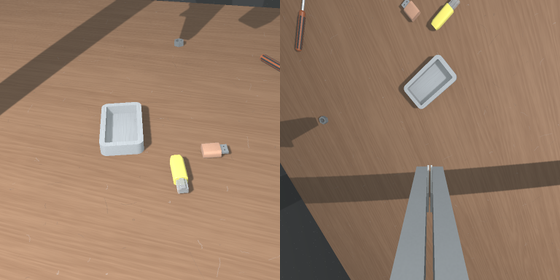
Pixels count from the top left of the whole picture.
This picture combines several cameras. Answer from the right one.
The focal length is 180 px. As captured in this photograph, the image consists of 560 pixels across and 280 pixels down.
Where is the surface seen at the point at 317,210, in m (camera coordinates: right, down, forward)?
(-0.293, 0.202, 0.527)

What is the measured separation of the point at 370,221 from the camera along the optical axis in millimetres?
490

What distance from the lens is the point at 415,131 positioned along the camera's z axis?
0.378 metres

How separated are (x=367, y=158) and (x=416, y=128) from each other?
145 mm

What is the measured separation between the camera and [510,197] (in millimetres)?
368

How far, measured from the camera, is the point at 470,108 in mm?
335

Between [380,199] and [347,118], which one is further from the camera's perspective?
[380,199]

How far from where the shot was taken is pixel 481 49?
301mm

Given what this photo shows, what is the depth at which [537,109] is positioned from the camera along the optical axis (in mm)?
307

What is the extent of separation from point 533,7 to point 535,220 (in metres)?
0.392

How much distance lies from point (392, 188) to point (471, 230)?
210 millimetres

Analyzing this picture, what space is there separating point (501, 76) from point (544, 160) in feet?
0.587

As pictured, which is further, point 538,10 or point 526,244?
point 526,244

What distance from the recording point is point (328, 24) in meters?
0.356

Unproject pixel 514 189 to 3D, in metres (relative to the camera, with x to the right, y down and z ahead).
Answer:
(0.195, 0.103, 0.361)

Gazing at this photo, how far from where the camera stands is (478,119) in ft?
1.107

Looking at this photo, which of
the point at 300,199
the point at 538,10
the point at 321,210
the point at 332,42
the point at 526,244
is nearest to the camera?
the point at 538,10
